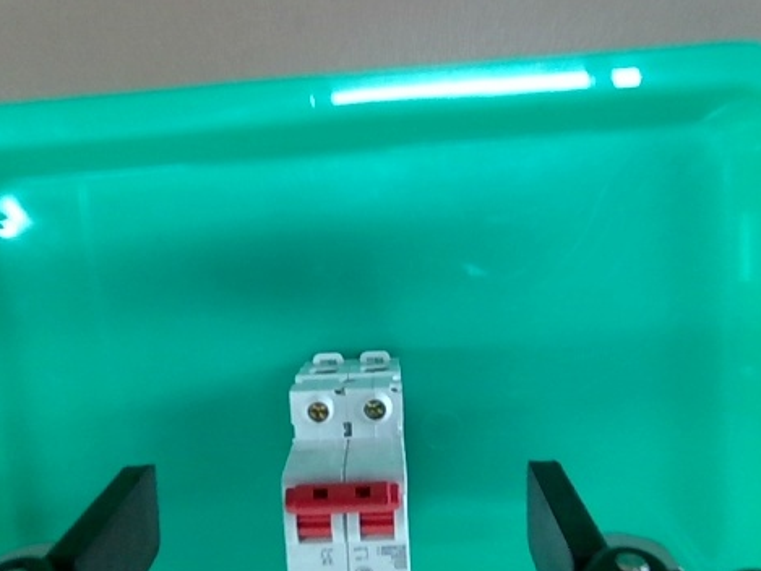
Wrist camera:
With the gripper as reference, the green tray at (591, 261) sits to the right.
To be level with the breaker at (346, 505), the gripper must still advance 0.013 m.
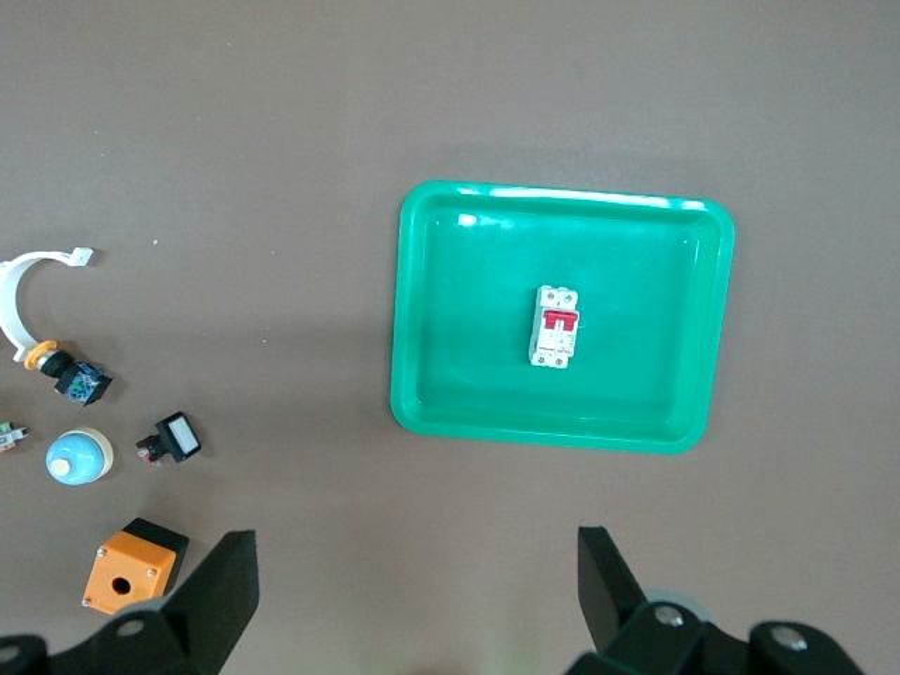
With the gripper as reference, the breaker at (553, 325) sits to the right.
To be level with the breaker at (553, 325), the gripper must still advance 0.360 m.
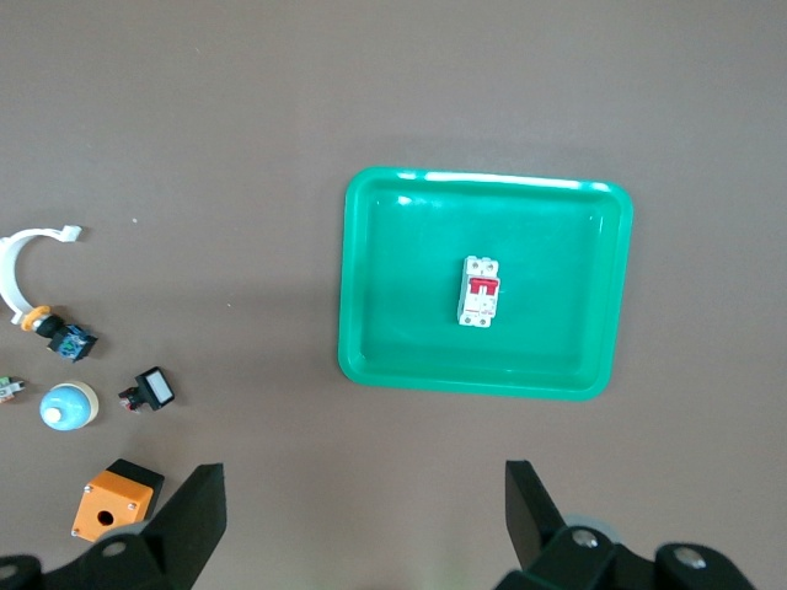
To be level with the green tray at (369, 357), the gripper must still advance 0.441 m.
